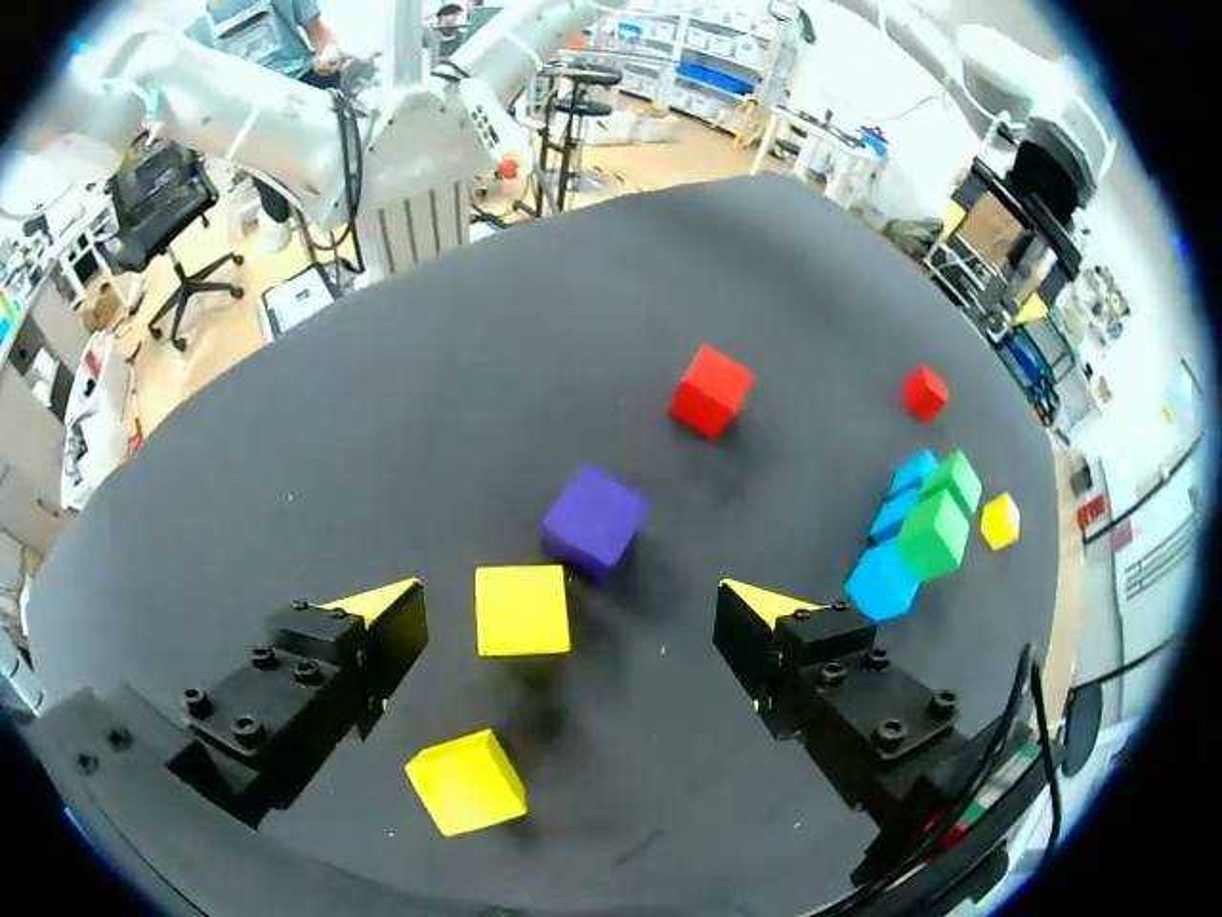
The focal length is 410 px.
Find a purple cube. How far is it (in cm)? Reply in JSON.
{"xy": [596, 516], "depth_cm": 14.5}
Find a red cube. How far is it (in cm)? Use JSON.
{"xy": [715, 386], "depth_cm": 18.7}
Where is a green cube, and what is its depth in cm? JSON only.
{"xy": [927, 530], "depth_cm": 13.5}
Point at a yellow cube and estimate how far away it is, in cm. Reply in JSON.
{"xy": [520, 600], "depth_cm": 12.6}
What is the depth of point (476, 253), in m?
0.263
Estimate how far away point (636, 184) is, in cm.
200.8
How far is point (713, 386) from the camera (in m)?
0.186
